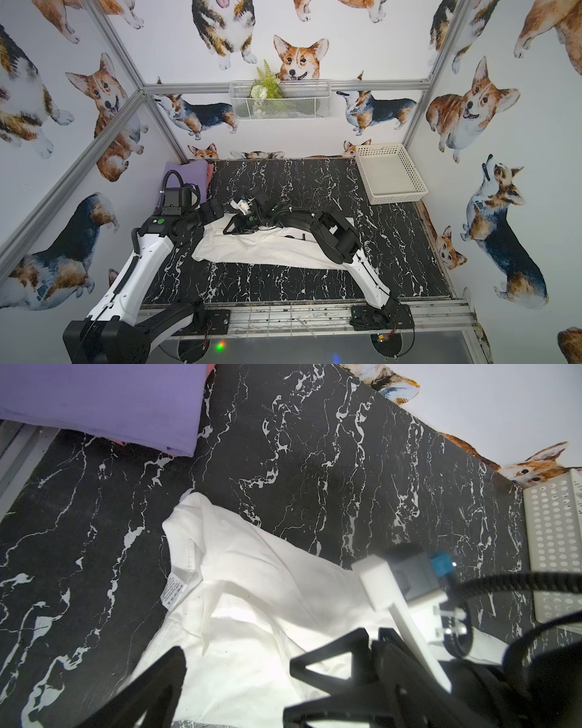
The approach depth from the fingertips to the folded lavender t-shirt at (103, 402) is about 18.9 cm.
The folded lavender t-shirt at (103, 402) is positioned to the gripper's left.
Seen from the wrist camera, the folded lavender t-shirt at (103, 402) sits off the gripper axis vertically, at 11.4 cm up.
